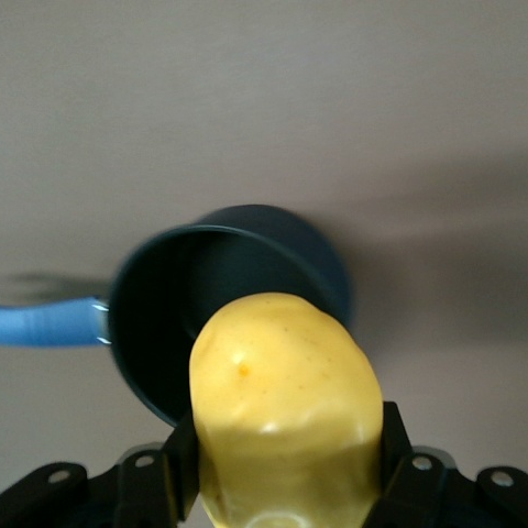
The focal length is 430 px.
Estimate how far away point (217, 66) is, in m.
0.30
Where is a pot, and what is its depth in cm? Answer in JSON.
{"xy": [179, 319], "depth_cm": 38.1}
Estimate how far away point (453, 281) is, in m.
0.33
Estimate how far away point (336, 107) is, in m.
0.30
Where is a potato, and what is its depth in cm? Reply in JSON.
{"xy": [286, 407], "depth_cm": 11.9}
